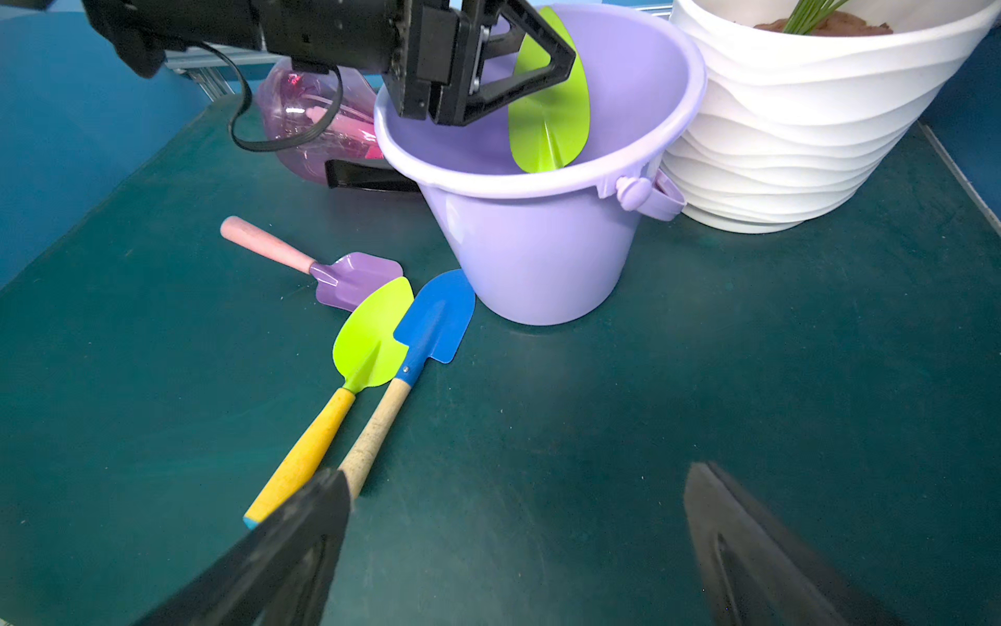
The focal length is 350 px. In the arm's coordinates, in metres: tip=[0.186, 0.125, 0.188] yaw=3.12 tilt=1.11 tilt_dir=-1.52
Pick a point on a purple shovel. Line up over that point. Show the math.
Purple shovel: at (355, 277)
Where the gripper would land: (549, 550)
Gap right in the image ≈ -0.196 m
Gap up in the image ≈ 0.236 m
Image right, in the arm's axes = (cos(yaw), sin(yaw)) = (cos(3.12), sin(3.12)) = (-1.000, 0.022)
Image up, in the arm's axes = (-sin(yaw), cos(yaw)) = (-0.022, -1.000)
Move = gap right × image right + gap up × image up = -0.196 × (-1.000, 0.022) + 0.236 × (-0.022, -1.000) = (0.191, -0.240) m
New position = tip + move = (0.186, 0.125) + (0.191, -0.240) = (0.377, -0.115) m
Distance to move = √(0.191² + (-0.240)²) = 0.307 m
Lined up to begin with (within 0.02 m)? 0.307 ≥ 0.02, so no
